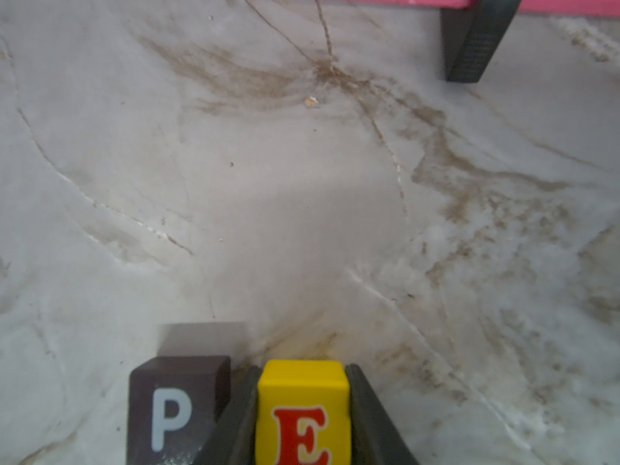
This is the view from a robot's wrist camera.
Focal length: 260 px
Query: If I'm looking through this camera, how far away is the spot at column 87, row 381?
Result: About 10.0 centimetres
Query: At what distance from the camera does the spot at column 179, row 407 appear?
Result: About 8.5 centimetres
Query: Distance of the spot at column 262, row 324 from the lens?
Result: About 10.2 centimetres
Query: What is the depth value of the spot at column 419, row 298?
Result: About 10.2 centimetres
